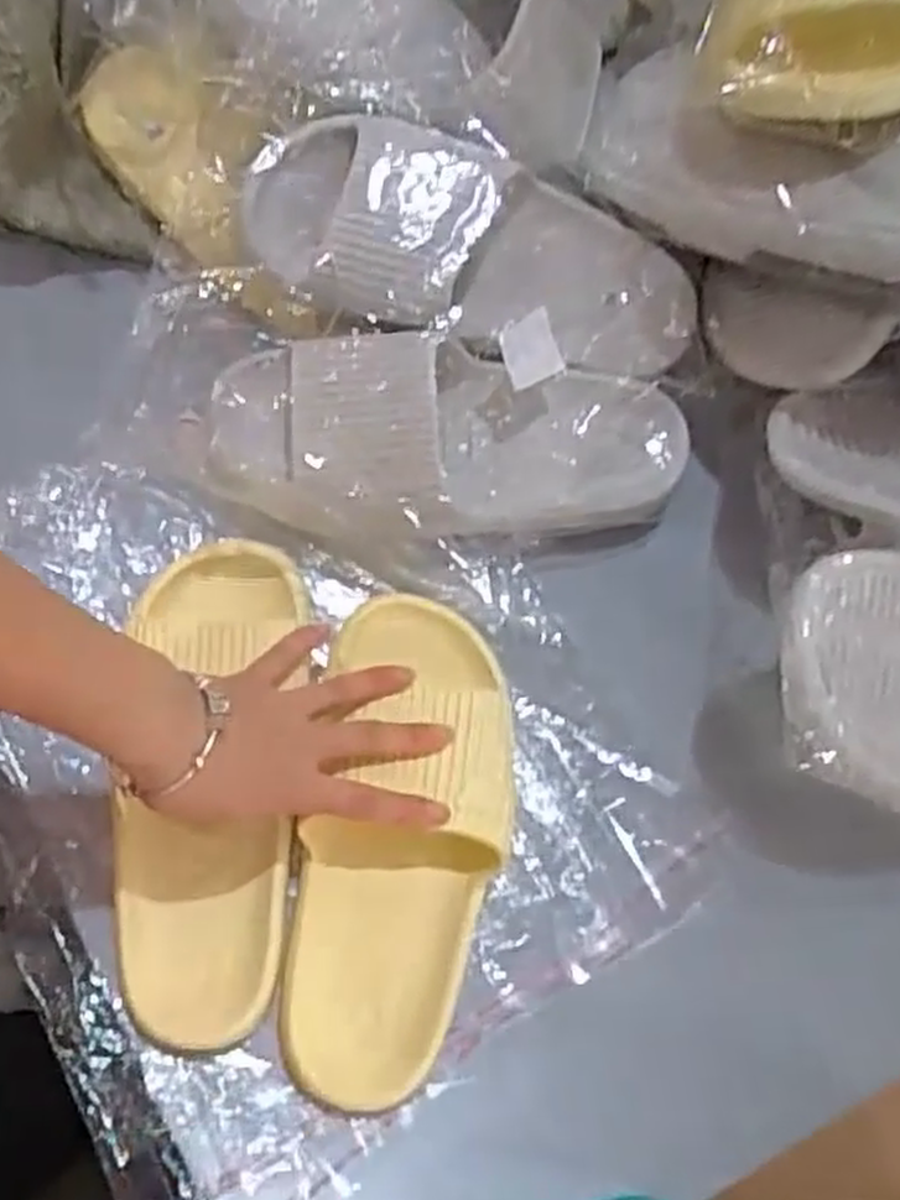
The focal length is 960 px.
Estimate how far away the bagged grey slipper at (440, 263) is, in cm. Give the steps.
Edge pixels: (244, 187), (697, 302)
Actual size parallel to the image plane: about 25.0 cm
Size in pixels = sqrt((697 - 244)^2 + (302 - 187)^2) = 467 px
Depth = focal length * actual size / size in pixels = 960 * 25.0 / 467 = 51.4 cm
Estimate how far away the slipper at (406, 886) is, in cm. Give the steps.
Edge pixels: (445, 606), (346, 1113)
Actual size parallel to the image plane: about 26.2 cm
Size in pixels = sqrt((445 - 346)^2 + (1113 - 606)^2) = 517 px
Depth = focal length * actual size / size in pixels = 960 * 26.2 / 517 = 48.6 cm
